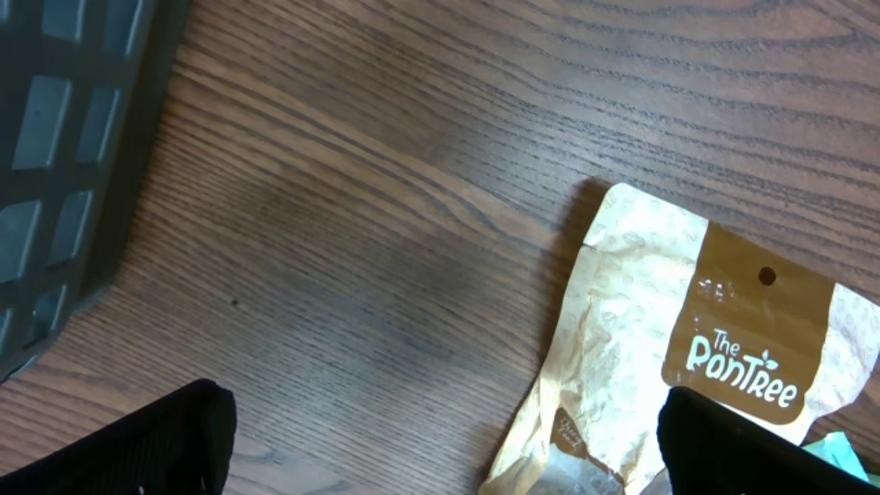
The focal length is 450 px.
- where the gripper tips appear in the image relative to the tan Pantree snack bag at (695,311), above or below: below
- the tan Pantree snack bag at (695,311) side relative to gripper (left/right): right
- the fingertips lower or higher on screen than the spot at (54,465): higher
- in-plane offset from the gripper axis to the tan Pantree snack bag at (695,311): right by 99 mm, down by 26 mm
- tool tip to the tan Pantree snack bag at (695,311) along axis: 74 mm
